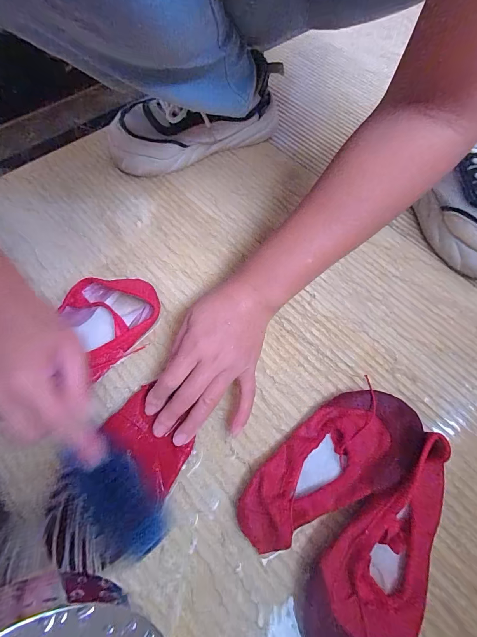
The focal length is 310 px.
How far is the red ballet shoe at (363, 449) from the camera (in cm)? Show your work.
Edge pixels: (236, 518), (415, 411)
Physical span parallel to the image plane ≈ 17.6 cm
Span in pixels = sqrt((415 - 236)^2 + (518 - 411)^2) = 209 px
Distance from the camera = focal length * physical span / span in pixels = 310 * 17.6 / 209 = 26.1 cm
